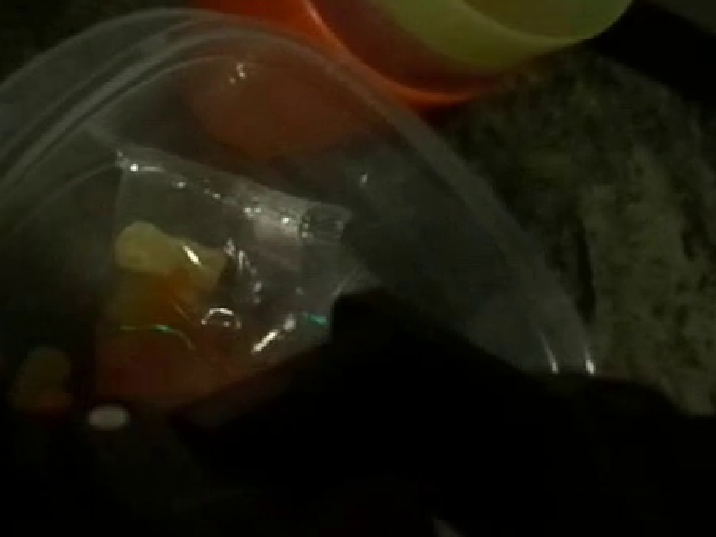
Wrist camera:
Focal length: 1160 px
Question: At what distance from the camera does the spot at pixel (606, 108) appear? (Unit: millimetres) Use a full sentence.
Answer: The distance between the lens and the spot at pixel (606, 108) is 444 mm.

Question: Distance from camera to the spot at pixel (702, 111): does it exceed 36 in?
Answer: no

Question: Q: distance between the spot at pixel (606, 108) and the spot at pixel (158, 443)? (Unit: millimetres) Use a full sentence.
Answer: The distance from the spot at pixel (606, 108) to the spot at pixel (158, 443) is 354 mm.

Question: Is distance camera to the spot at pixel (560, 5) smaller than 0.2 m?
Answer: no

